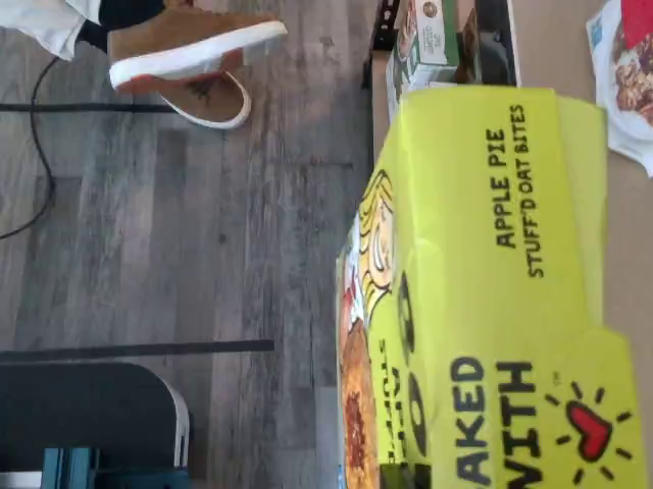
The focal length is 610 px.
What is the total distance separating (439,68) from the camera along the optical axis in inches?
37.12

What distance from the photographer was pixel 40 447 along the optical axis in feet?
2.181

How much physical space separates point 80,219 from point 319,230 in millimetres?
430

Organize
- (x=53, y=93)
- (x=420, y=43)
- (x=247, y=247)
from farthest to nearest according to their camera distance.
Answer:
(x=53, y=93) > (x=247, y=247) > (x=420, y=43)

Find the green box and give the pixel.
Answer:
(490, 307)

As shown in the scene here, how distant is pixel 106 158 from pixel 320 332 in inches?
20.43

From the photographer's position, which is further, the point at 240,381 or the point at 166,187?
the point at 166,187

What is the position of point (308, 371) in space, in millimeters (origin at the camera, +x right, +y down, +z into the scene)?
(-45, 197, 1046)

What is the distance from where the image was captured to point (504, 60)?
1.404 ft

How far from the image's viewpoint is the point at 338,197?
1.160m

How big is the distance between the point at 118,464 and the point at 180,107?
2.284ft

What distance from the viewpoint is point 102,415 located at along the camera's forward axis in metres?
0.680

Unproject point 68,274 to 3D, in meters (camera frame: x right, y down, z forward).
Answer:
(-0.462, 0.033, 1.075)

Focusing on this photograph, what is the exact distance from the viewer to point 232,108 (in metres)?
1.143

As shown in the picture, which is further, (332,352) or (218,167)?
(218,167)

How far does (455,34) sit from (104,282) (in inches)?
28.06

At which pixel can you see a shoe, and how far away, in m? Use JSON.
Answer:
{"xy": [195, 46], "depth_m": 1.036}

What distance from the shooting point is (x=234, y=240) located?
1.114 meters

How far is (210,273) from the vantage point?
109.0 cm
